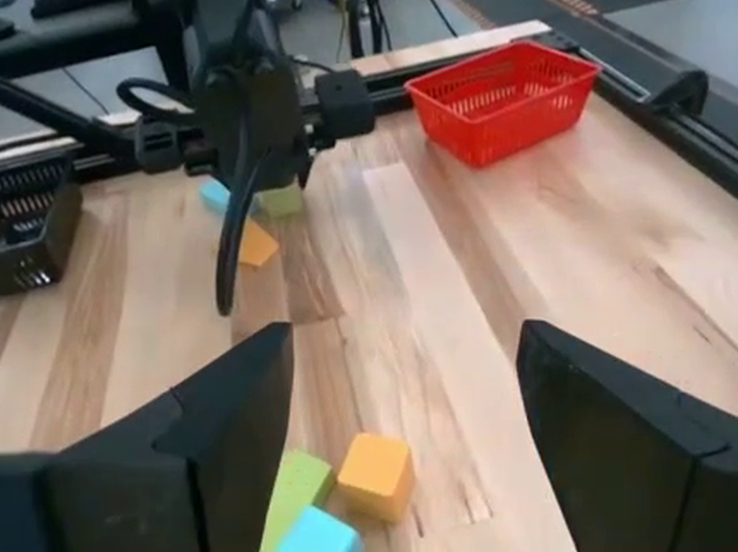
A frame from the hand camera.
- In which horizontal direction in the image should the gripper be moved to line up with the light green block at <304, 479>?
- Left
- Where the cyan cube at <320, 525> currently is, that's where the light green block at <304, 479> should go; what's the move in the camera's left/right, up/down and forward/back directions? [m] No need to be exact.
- Right 0.01m, then down 0.01m, then back 0.03m
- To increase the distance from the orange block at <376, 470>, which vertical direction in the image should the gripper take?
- Up
